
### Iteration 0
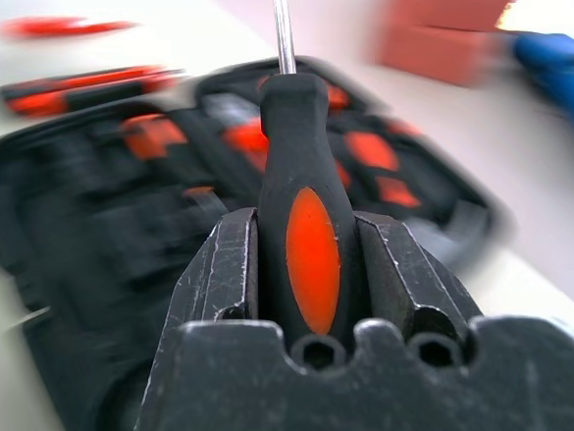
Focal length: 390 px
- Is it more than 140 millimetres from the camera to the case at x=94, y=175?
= Yes
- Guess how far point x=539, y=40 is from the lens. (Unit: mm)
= 425
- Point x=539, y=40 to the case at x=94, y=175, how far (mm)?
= 463
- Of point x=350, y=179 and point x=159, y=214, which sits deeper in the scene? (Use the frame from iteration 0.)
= point x=350, y=179

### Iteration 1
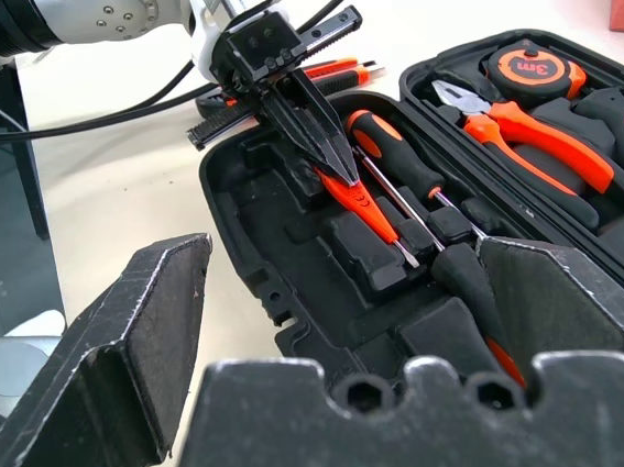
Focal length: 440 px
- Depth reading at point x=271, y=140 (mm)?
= 281
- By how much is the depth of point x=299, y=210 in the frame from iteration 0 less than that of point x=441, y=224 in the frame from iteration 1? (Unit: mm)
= 144
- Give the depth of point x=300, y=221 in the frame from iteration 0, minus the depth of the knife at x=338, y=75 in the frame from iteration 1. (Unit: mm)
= -266
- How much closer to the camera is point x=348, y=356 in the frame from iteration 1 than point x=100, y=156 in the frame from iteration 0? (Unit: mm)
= 82
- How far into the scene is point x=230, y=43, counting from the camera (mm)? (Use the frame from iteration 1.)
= 236
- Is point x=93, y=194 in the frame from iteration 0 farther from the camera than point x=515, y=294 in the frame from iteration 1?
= Yes
